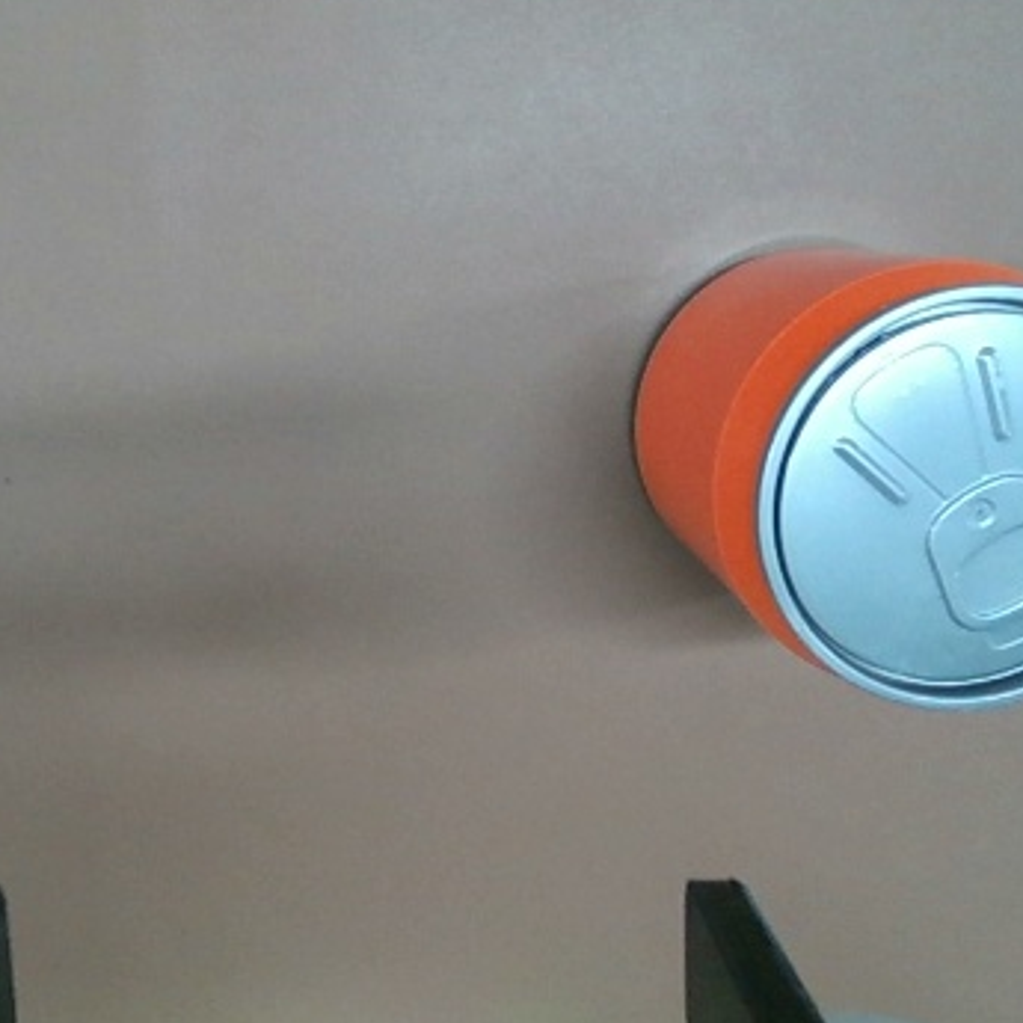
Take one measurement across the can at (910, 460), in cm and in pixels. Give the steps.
True size ~ 16.2 cm
Edges: (812, 658), (1007, 269)
Size in the image = sqrt((1007 - 812)**2 + (658 - 269)**2) = 435 px
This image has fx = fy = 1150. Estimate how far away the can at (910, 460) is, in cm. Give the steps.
Depth = focal length * true size / size in the image = 1150 * 16.2 / 435 = 42.8 cm
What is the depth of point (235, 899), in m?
0.694
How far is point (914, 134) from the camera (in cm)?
59.4
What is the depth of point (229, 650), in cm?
65.8
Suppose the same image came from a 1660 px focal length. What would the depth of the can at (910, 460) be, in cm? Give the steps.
Depth = focal length * true size / size in the image = 1660 * 16.2 / 435 = 61.8 cm
